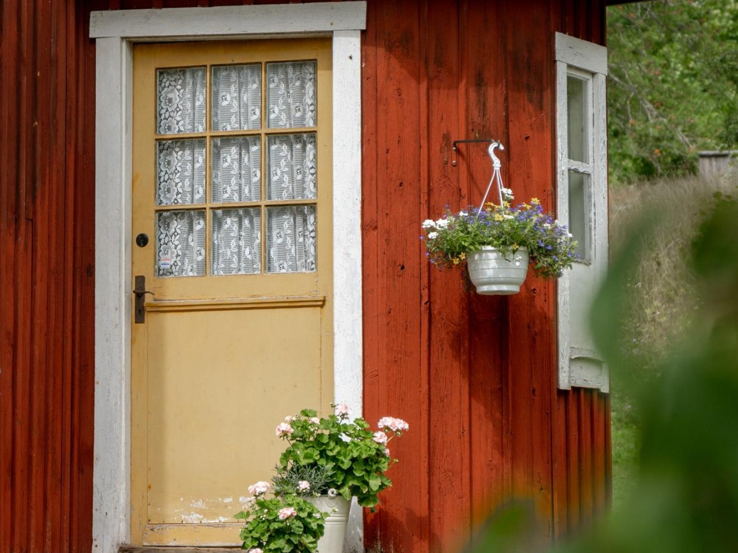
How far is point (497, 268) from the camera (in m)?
9.391
